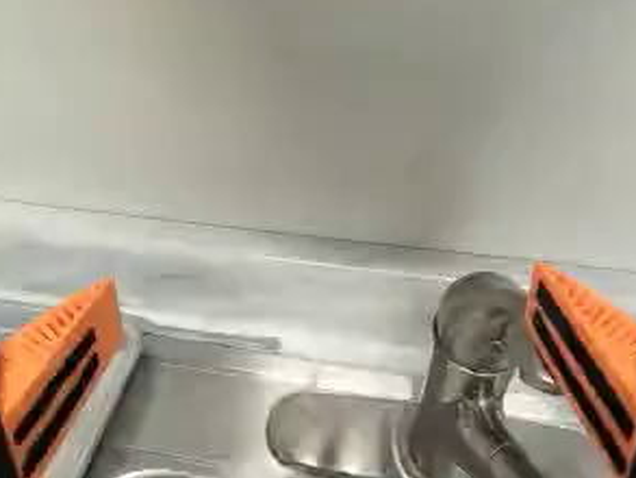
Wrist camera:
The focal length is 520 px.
i need the depth for the point at 532,116
[mm] Format: JSON
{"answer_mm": 300}

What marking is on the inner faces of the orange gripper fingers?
Black stripes

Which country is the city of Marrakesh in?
Morocco

Tell me the distance from the viewpoint to the point at 81,55. [mm] Format: JSON
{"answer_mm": 321}

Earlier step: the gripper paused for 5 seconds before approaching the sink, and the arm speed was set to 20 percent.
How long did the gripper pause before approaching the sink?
The gripper paused for 5 seconds.

how much behind the faucet @ 474,379 is the point at 576,216
[mm] Format: JSON
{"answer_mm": 76}

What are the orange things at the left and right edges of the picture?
Gripper fingers

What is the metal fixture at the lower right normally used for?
Dispensing water

